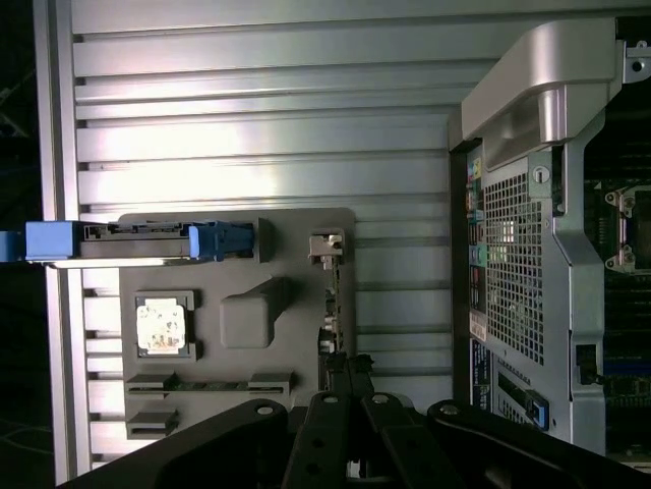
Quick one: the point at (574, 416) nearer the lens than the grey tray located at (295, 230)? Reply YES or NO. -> YES.
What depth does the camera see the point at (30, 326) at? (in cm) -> 124.7
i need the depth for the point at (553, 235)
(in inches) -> 8.2
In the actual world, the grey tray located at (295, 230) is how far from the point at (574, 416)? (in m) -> 0.245
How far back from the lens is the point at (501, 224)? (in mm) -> 273
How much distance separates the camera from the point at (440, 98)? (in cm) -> 35.5
